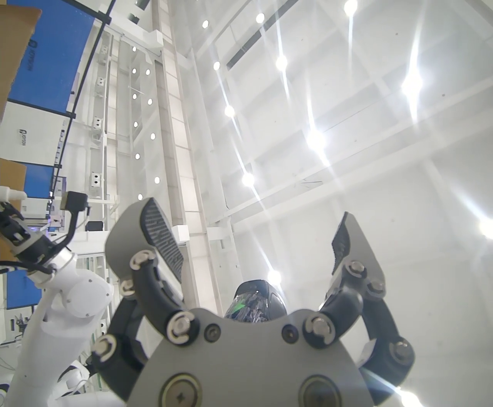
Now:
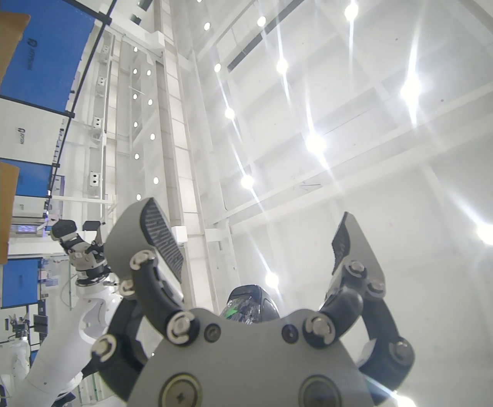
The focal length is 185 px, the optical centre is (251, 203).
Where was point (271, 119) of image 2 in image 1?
[272, 117]
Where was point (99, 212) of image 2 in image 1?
[102, 212]
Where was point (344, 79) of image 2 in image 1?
[344, 76]
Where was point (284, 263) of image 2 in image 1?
[286, 261]
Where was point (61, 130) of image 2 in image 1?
[62, 131]
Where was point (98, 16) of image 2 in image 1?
[98, 15]
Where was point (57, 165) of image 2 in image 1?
[59, 166]
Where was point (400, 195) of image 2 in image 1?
[402, 191]
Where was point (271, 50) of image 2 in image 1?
[270, 47]
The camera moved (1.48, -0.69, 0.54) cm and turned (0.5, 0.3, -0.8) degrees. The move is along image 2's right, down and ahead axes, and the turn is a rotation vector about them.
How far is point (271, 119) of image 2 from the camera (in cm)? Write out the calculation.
Same point in image 1: (272, 117)
Lens distortion: small
Without the rotation = (272, 117) rotated by (-0.5, -0.3, 0.8) degrees = (272, 119)
Disparity in x = 272 - 271 = 1 px, too small to triangulate
Depth by eye: about 484.9 cm
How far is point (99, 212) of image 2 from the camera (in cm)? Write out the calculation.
Same point in image 1: (102, 212)
Lens distortion: too large to triangulate
Depth by eye: about 586.7 cm
